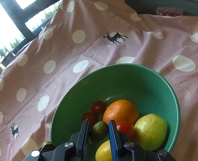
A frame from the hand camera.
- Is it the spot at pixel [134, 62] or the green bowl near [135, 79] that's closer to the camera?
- the green bowl near [135, 79]
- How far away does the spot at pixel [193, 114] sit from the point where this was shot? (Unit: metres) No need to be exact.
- about 0.14 metres
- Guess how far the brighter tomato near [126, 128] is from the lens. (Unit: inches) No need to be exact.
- about 5 inches
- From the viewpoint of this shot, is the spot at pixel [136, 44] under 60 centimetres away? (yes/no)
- yes
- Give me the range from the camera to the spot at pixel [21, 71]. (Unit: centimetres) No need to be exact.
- about 47 centimetres
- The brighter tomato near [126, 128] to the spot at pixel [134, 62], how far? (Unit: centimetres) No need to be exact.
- about 19 centimetres
